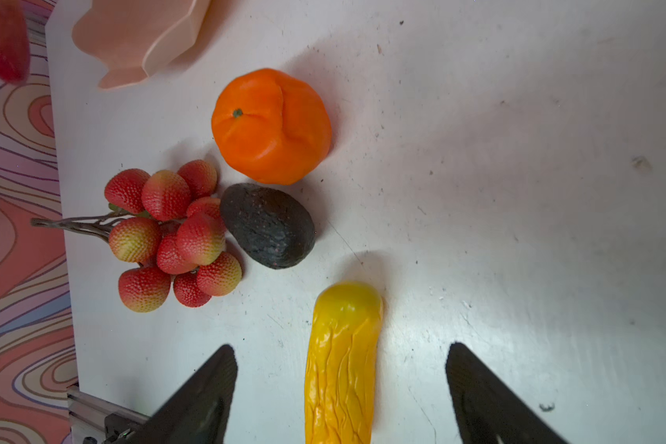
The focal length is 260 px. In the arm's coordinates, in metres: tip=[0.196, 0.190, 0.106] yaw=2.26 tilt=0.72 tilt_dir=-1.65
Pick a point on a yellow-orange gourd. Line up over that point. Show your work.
Yellow-orange gourd: at (348, 310)
Spot straight below the gripper: (413, 287)
Offset right in the image: about -0.032 m
Offset up in the image: about -0.010 m
Image right, in the arm's axes = (cos(yaw), sin(yaw)) = (cos(2.26), sin(2.26)) = (-0.636, 0.772)
Image up, in the arm's axes = (-sin(yaw), cos(yaw)) = (-0.772, -0.636)
Move = offset right * image right + offset up * image up = -0.032 * (-0.636, 0.772) + (-0.010) * (-0.772, -0.636) = (0.028, -0.018) m
New position = tip + move = (0.196, 0.190) + (0.028, -0.018) = (0.224, 0.172) m
Distance to move = sqrt(0.028^2 + (-0.018)^2) = 0.033 m
Lined up before the move (within 0.02 m)? 0.033 >= 0.02, so no
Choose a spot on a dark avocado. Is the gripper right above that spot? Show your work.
Dark avocado: at (267, 221)
Spot straight below the gripper: (413, 287)
Offset right in the image: about -0.086 m
Offset up in the image: about 0.042 m
Image right, in the arm's axes = (cos(yaw), sin(yaw)) = (cos(2.26), sin(2.26)) = (-0.636, 0.772)
Image up, in the arm's axes = (-sin(yaw), cos(yaw)) = (-0.772, -0.636)
Move = offset right * image right + offset up * image up = -0.086 * (-0.636, 0.772) + 0.042 * (-0.772, -0.636) = (0.022, -0.093) m
New position = tip + move = (0.196, 0.190) + (0.022, -0.093) = (0.218, 0.097) m
Distance to move = sqrt(0.022^2 + (-0.093)^2) = 0.096 m
Lined up (within 0.02 m)? 0.096 >= 0.02, so no
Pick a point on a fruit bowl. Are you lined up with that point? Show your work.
Fruit bowl: at (139, 26)
Spot straight below the gripper: (413, 287)
Offset right in the image: about -0.316 m
Offset up in the image: about 0.255 m
Image right, in the arm's axes = (cos(yaw), sin(yaw)) = (cos(2.26), sin(2.26)) = (-0.636, 0.772)
Image up, in the arm's axes = (-sin(yaw), cos(yaw)) = (-0.772, -0.636)
Move = offset right * image right + offset up * image up = -0.316 * (-0.636, 0.772) + 0.255 * (-0.772, -0.636) = (0.004, -0.406) m
New position = tip + move = (0.196, 0.190) + (0.004, -0.406) = (0.200, -0.216) m
Distance to move = sqrt(0.004^2 + (-0.406)^2) = 0.406 m
Lined up (within 0.02 m)? 0.406 >= 0.02, so no
